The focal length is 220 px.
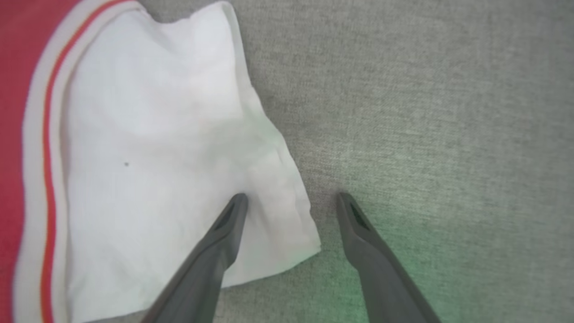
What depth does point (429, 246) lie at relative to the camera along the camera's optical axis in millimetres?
96

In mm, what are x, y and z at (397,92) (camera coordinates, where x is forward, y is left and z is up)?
(100, -50, 31)

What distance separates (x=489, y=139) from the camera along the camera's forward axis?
0.096 meters

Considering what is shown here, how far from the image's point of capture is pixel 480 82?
3.83 inches

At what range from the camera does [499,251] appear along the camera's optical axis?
9.3 cm

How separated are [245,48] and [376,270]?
4.25 inches

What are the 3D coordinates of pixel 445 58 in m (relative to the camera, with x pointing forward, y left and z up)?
(0.099, -0.072, 0.047)

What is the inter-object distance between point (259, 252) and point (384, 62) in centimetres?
10.5

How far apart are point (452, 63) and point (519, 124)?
0.131 feet

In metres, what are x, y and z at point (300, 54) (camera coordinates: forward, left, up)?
(0.105, -0.007, 0.051)

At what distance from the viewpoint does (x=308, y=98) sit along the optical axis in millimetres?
104

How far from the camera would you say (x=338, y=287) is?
0.326 ft

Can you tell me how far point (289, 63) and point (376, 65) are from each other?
4.0 centimetres

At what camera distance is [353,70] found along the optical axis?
0.103 m

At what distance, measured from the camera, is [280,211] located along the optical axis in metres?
0.100

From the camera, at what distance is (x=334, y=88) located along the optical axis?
0.338 ft

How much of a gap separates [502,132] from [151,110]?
15.8 centimetres

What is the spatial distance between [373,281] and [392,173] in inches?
1.91
